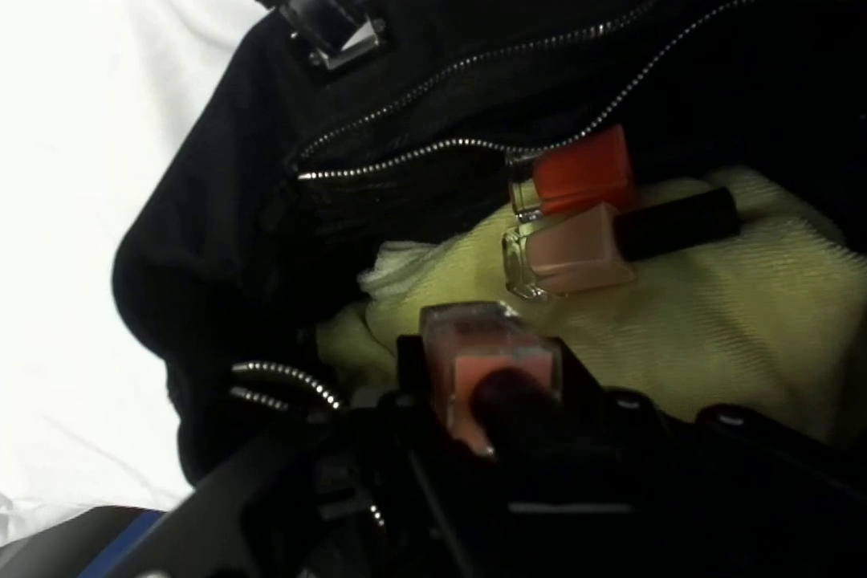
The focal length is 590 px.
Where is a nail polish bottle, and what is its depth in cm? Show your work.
Position in the image: (569, 258)
Opposite edges: (615, 208), (629, 282)
Span in pixels = √((629 - 615)² + (282 - 208)²) = 75 px
Actual span ≈ 2.7 cm
Distance from the camera = focal length · actual span / span in pixels = 590 · 2.7 / 75 = 21.2 cm
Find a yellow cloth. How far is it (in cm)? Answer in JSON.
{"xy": [744, 326], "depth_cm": 20.1}
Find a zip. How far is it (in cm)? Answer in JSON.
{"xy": [448, 143], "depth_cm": 18.8}
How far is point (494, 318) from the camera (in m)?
0.163
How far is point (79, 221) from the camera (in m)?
0.343
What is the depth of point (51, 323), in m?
0.393
